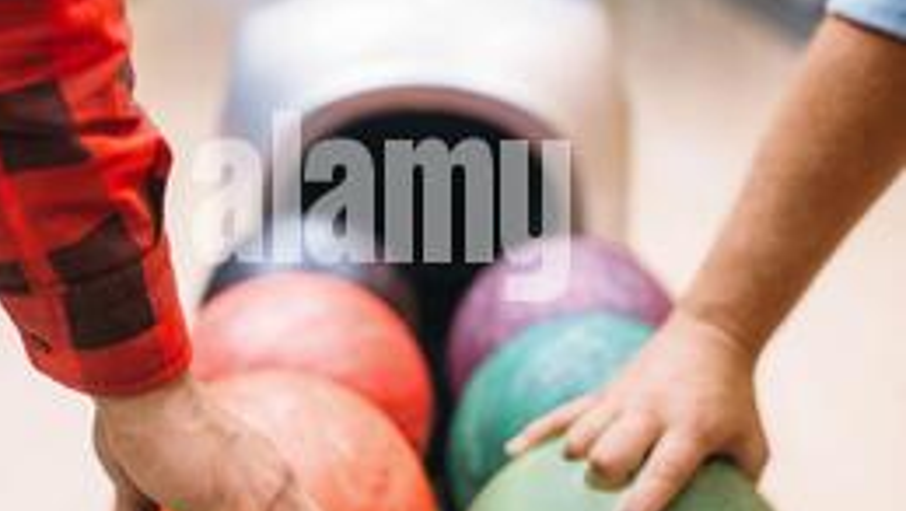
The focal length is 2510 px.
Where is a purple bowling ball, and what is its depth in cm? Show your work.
Location: (550, 299)
Opposite edges: (449, 334), (645, 271)
Apparent span = √((645 − 449)² + (334 − 271)²) = 206 px
Physical span ≈ 18.4 cm
Depth = focal length × physical span ÷ apparent span = 2510 × 18.4 ÷ 206 = 224.2 cm
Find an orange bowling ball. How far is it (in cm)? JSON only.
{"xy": [348, 470], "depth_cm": 184.0}
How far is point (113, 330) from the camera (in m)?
1.32
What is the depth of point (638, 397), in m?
1.70
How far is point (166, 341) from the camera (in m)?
1.34
